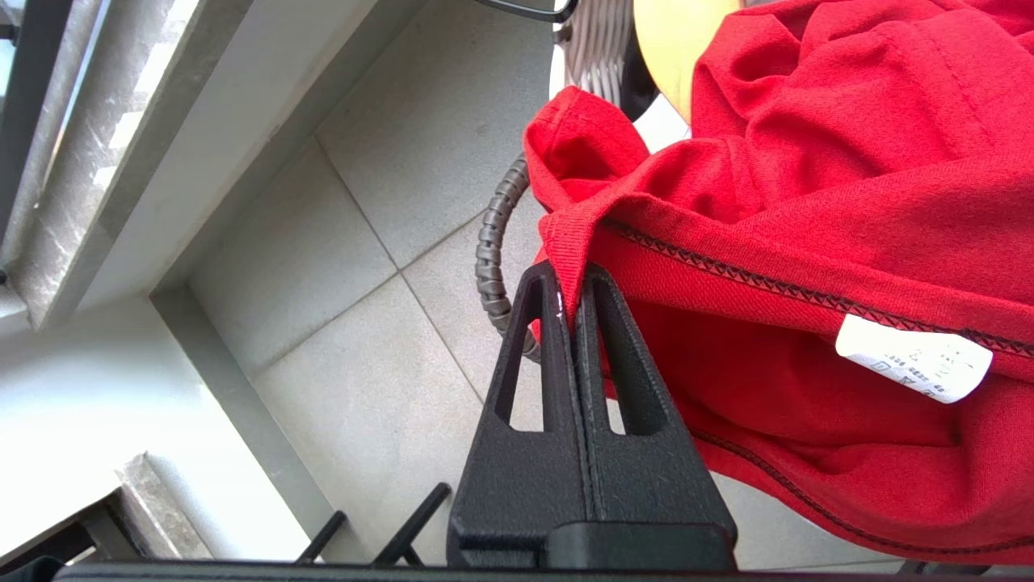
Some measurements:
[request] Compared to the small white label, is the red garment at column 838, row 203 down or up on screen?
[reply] up
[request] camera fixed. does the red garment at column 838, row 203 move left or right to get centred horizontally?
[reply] left
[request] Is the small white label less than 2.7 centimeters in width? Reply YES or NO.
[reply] YES.
